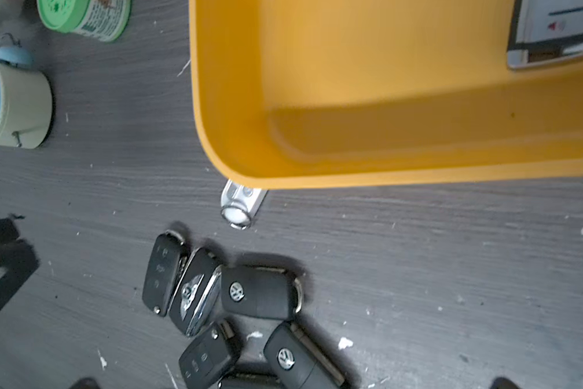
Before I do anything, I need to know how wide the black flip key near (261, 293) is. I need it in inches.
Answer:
Roughly 1.4 inches
